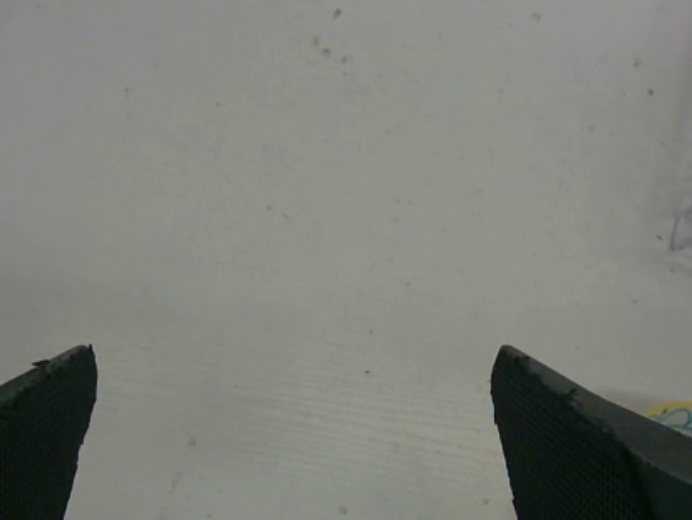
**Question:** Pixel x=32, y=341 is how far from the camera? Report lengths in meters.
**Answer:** The depth is 0.360 meters.

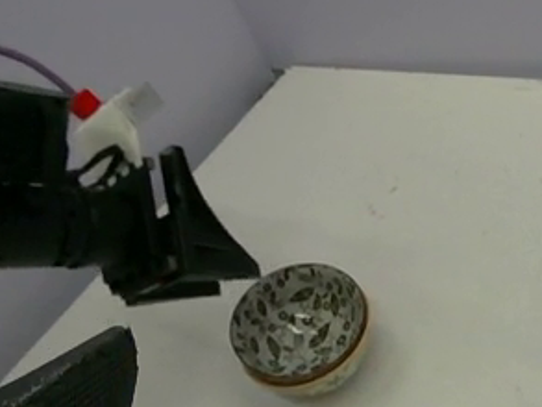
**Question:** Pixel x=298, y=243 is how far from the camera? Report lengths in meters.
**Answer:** The depth is 0.790 meters.

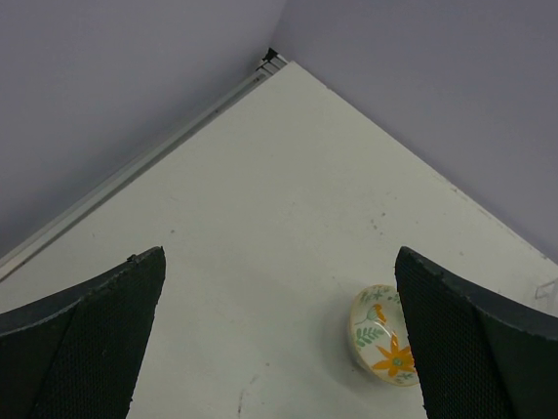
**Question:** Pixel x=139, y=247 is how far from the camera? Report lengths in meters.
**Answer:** The depth is 0.444 meters.

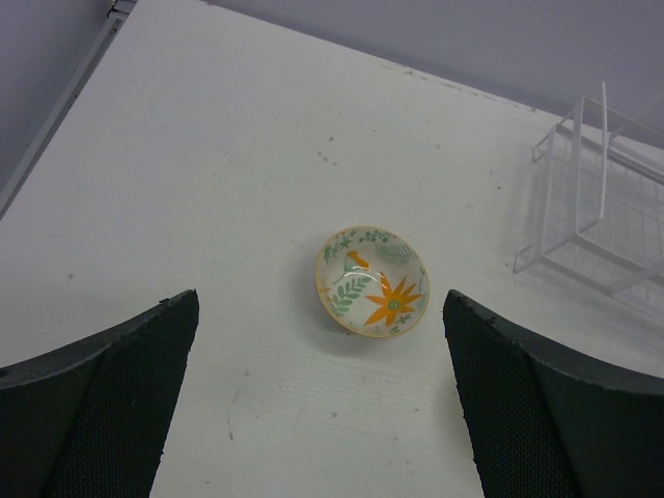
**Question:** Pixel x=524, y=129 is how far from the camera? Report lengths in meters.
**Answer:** The depth is 0.672 meters.

